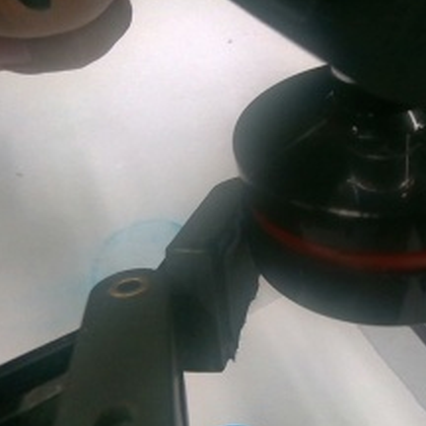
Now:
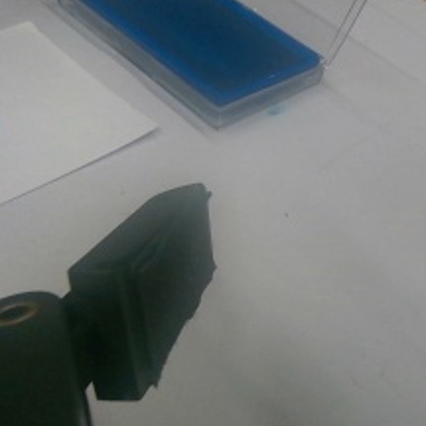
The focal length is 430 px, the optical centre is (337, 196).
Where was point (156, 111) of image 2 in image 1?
out of view
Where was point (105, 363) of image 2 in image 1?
on the gripper
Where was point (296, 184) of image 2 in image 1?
out of view
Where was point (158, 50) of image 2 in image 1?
out of view
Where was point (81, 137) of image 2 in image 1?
out of view
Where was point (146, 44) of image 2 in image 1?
out of view
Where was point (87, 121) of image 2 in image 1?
out of view
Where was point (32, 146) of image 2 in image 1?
out of view
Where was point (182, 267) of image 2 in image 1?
on the gripper
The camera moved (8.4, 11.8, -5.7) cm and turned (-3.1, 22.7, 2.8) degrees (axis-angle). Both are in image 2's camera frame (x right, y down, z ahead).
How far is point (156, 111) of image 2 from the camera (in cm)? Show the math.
Same point in image 1: out of view, so can't triangulate
Depth: about 21.2 cm
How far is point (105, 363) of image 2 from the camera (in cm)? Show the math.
Same point in image 1: it moves with the camera, so can't triangulate
Depth: about 6.6 cm
